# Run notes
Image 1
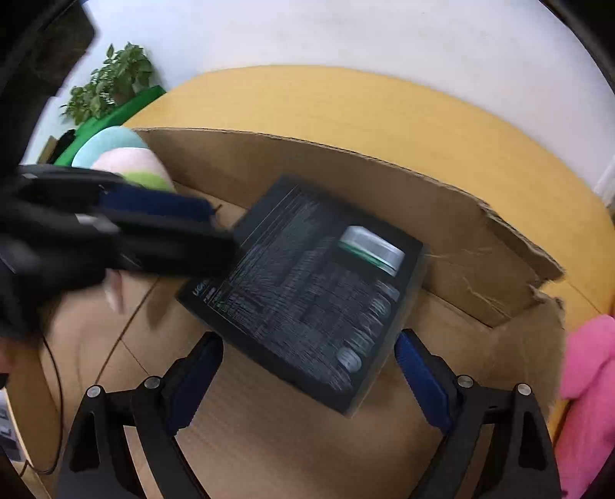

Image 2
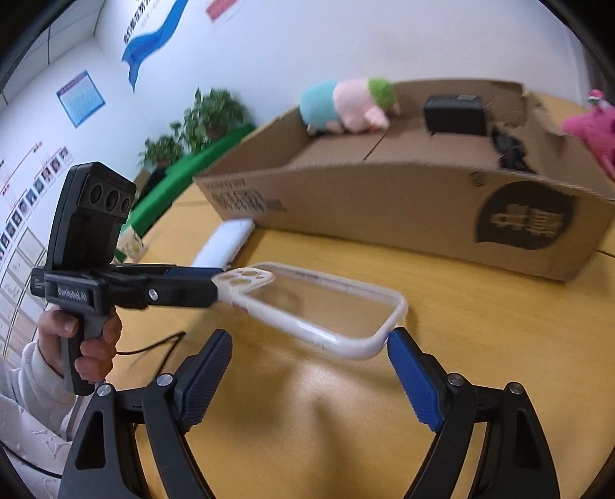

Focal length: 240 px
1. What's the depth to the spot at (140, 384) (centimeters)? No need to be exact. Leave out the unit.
21
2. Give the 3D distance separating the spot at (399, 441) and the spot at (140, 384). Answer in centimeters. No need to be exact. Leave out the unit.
28
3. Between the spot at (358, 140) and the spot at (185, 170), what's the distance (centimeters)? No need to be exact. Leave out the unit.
106
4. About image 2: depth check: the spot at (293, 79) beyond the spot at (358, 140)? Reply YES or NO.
YES
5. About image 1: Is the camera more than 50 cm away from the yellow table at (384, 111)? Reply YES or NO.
NO
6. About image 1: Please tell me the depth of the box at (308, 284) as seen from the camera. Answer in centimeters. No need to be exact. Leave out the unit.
10
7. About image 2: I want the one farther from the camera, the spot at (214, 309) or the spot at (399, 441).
spot at (214, 309)
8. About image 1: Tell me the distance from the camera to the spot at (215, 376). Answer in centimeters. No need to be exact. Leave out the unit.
13
